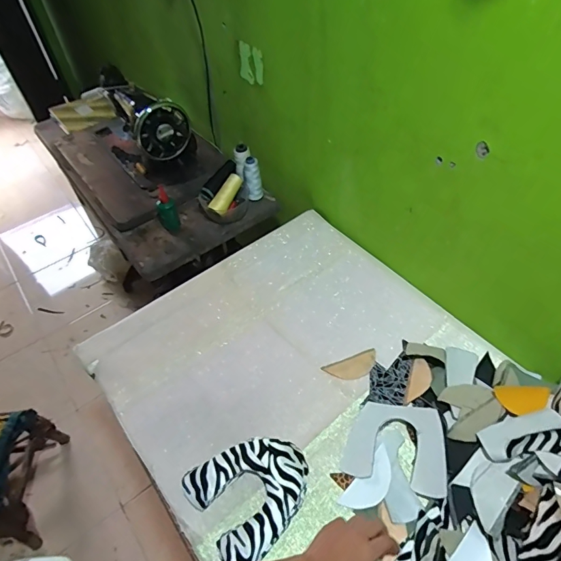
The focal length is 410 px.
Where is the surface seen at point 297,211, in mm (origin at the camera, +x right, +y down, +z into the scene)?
(42, -176, 1048)

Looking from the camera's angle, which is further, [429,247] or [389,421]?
[429,247]

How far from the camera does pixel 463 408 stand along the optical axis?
0.645 meters

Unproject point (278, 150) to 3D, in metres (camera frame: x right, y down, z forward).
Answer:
(-0.006, -0.325, 1.027)

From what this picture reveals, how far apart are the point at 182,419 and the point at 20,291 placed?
1.626 metres

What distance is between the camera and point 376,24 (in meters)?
0.610

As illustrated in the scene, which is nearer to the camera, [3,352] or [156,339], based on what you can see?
[156,339]

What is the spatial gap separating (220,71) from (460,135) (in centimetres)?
71.3

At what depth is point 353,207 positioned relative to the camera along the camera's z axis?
0.873m

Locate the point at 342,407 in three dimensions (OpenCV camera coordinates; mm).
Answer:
(104, 215, 699)

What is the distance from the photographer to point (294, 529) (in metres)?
0.593

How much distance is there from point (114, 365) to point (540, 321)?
74.7cm

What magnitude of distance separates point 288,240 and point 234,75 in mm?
496

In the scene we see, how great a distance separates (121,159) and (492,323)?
103.1 cm

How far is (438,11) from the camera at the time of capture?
52.2 cm

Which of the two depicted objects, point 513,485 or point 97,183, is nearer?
point 513,485

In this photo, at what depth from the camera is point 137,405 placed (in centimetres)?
72.3

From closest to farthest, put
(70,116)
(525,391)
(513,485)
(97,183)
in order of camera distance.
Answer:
(513,485)
(525,391)
(97,183)
(70,116)

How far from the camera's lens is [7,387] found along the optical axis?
5.070ft

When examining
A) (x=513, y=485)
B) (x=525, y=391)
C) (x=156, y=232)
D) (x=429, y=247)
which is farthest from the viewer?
(x=156, y=232)

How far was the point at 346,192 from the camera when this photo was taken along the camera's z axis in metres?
0.875

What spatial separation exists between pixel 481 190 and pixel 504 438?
363 millimetres

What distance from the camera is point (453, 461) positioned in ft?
1.971
